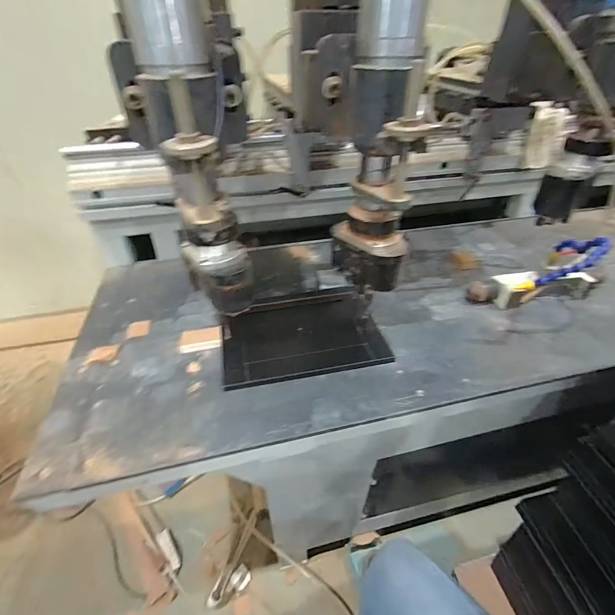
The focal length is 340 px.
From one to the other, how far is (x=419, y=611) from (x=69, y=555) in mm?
1029

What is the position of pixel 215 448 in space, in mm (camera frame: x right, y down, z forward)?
(-126, 192, 468)

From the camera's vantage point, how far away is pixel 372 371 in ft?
1.855

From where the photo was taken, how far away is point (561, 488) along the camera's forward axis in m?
0.614

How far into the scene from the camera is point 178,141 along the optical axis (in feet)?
1.225

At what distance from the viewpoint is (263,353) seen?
0.593m

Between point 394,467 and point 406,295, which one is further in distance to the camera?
point 394,467

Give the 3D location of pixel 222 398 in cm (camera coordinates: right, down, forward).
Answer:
(-13.1, 14.1, 53.1)

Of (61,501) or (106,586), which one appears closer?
(61,501)

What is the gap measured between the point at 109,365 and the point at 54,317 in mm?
1360

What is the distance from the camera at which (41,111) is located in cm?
164.5

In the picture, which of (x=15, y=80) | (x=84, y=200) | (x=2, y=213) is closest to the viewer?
(x=84, y=200)

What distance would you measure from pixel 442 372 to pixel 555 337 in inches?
9.95

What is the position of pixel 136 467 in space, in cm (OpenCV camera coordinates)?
(-22.2, 20.9, 44.5)

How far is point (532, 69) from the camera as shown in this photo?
63.7 cm

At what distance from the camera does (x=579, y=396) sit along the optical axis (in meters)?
0.837

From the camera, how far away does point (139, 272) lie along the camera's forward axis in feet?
2.720

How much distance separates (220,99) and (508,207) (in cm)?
94.7

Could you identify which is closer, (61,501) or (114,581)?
(61,501)

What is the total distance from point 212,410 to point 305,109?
1.712 ft

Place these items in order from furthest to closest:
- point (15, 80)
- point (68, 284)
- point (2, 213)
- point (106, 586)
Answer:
point (68, 284), point (2, 213), point (15, 80), point (106, 586)

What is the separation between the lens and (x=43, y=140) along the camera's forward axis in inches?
67.20

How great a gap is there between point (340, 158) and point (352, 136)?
28.8cm
